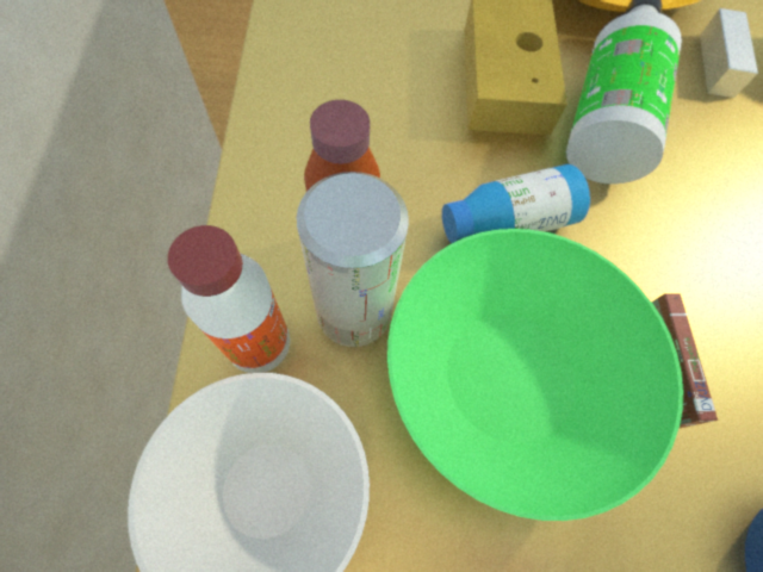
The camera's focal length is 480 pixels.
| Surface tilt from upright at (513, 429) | 90° |
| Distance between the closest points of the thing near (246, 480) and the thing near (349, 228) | 4.1 centimeters |
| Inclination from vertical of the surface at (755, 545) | 0° |
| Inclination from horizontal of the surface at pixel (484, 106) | 90° |
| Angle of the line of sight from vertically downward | 24° |
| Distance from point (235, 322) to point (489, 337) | 18.1 centimeters |
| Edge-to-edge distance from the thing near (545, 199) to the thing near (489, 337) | 1.6 centimeters |
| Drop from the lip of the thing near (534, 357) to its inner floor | 4.8 centimeters |
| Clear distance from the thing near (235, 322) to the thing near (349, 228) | 2.1 centimeters |
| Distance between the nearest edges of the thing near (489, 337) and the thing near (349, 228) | 0.3 centimeters |
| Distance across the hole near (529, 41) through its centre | 2.4 centimeters |
